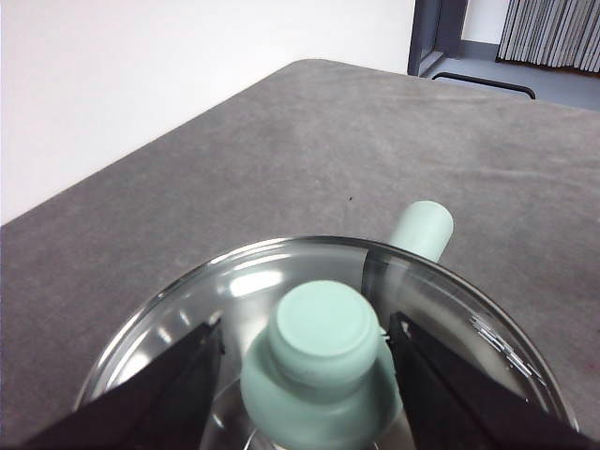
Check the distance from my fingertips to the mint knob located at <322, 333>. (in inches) 0.5
